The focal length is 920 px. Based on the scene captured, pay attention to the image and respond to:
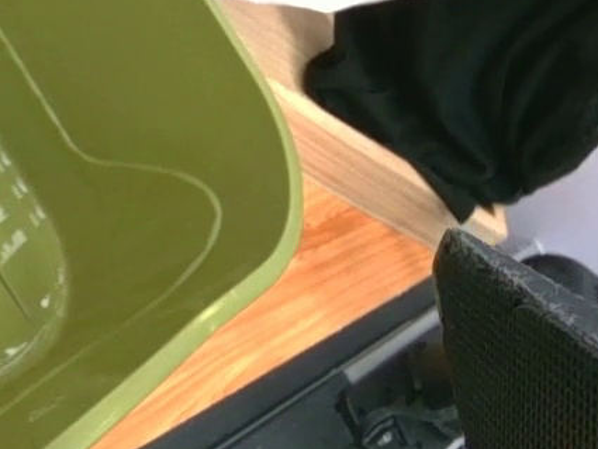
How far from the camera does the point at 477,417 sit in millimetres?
133

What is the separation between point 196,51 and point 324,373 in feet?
0.945

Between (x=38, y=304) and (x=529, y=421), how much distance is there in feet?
1.185

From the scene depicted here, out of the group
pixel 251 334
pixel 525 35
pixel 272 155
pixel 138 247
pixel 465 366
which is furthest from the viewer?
pixel 525 35

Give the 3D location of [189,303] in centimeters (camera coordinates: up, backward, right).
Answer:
(-2.9, -34.5, -4.2)

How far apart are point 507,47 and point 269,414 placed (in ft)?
1.110

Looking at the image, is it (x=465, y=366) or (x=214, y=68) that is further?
(x=214, y=68)

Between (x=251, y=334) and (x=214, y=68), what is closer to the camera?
(x=214, y=68)

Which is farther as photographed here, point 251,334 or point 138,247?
point 251,334

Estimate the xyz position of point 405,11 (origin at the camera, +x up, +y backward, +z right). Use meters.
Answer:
(0.170, -0.733, 0.083)

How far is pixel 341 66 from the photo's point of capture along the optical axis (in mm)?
730

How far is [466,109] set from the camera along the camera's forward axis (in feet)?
2.421

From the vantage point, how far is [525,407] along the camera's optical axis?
0.115 meters

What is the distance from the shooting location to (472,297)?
0.435ft

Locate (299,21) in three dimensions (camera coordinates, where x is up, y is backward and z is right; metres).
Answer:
(0.175, -0.785, -0.002)

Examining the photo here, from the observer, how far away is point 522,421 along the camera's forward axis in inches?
4.59

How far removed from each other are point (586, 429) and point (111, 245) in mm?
359

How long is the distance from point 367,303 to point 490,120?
17.8 centimetres

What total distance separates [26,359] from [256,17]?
40.3cm

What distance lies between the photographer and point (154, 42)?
0.404m

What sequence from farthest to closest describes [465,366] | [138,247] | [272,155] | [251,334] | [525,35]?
[525,35], [251,334], [138,247], [272,155], [465,366]

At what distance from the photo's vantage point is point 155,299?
0.391 metres

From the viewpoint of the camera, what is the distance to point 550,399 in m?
0.108
